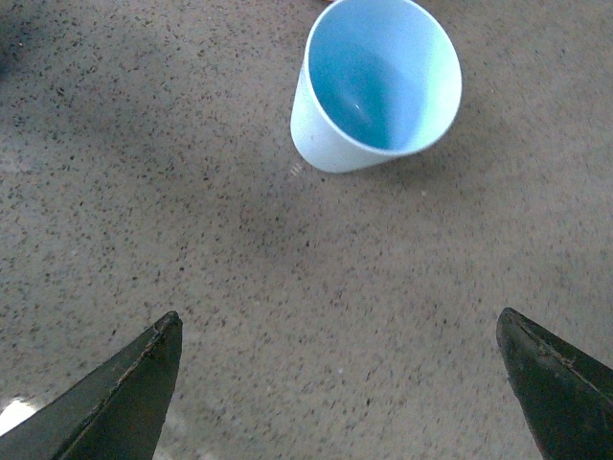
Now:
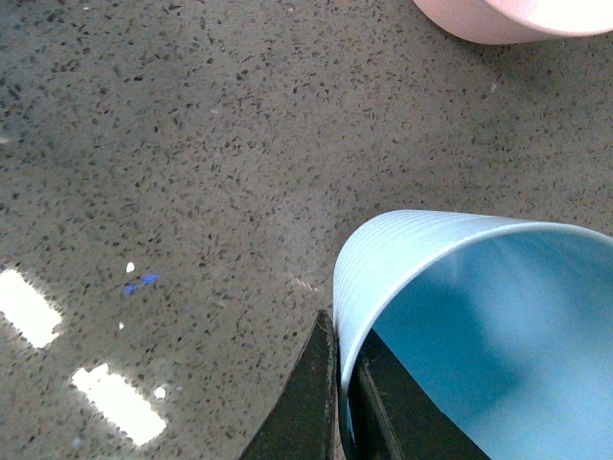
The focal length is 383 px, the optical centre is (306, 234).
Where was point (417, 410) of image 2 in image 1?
on the gripper
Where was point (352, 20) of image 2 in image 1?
[260, 6]
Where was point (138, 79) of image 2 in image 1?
[136, 66]
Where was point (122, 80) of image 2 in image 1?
[126, 69]
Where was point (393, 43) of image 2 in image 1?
[290, 14]
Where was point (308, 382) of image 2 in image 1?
on the gripper
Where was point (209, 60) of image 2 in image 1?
[178, 47]
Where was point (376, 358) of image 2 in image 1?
on the gripper
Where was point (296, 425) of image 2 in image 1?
on the gripper
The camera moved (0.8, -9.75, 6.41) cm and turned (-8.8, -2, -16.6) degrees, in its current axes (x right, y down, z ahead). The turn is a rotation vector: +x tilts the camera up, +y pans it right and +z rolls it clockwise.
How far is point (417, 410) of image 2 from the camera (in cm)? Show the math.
Match in image 1: it moves with the camera, so can't triangulate
Depth by eye ≈ 6.5 cm
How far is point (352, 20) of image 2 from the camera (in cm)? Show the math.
Match in image 1: (260, 6)
Lens distortion: small
Corrected for the turn = (260, 6) rotated by (8.8, 2, 16.6) degrees = (353, -84)
Parallax in y = -84 − 20 = -104 px
Pixels from centre = -84 − 234 = -318 px
Depth = (focal length × move down − pixels from centre × move ahead) / parallax = (383 × (-9.75) − (-318) × 6.41) / (-104) = (-3734.25 − (-2038.38)) / (-104) = -1695.87 / (-104) = 16.3 cm
